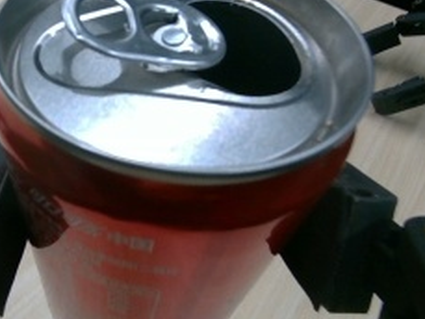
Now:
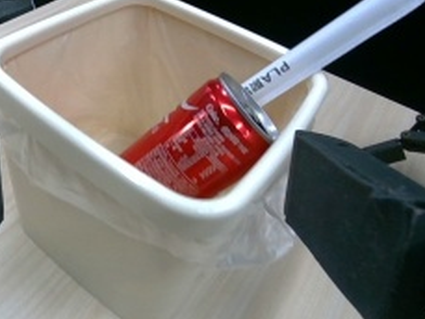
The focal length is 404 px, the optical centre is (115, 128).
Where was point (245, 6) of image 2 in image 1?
out of view
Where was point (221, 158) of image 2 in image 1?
out of view
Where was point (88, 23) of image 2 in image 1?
out of view
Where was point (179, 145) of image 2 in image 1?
out of view
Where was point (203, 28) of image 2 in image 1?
out of view
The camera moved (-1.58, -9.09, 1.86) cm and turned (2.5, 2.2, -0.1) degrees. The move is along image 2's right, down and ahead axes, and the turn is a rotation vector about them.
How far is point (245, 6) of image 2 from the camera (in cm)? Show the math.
Same point in image 1: out of view, so can't triangulate
Depth ≈ 112.8 cm
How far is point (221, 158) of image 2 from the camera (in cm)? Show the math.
Same point in image 1: out of view, so can't triangulate
Depth ≈ 21.3 cm
